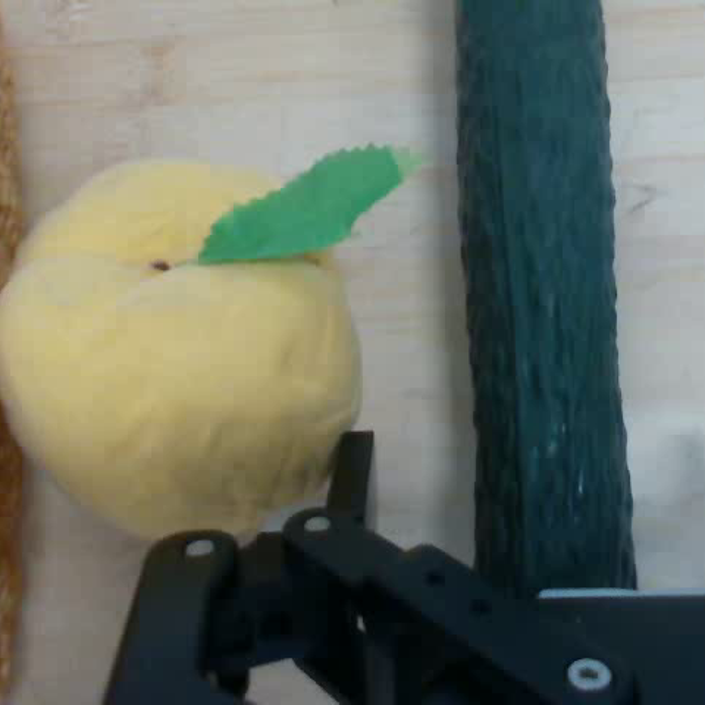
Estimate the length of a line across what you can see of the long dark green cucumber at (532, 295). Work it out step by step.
True size ≈ 3.4 cm
Edges: (467, 299), (615, 291)
Apparent size = √((615 - 467)² + (299 - 291)²) = 148 px
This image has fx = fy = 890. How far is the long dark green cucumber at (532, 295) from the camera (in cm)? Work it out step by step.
Distance from the camera = focal length × true size / apparent size = 890 × 3.4 / 148 = 20.4 cm
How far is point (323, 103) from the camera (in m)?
0.258
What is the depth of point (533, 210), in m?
0.205
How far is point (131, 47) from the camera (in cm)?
26.9
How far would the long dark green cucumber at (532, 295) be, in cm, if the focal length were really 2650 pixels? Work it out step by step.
Distance from the camera = focal length × true size / apparent size = 2650 × 3.4 / 148 = 60.9 cm
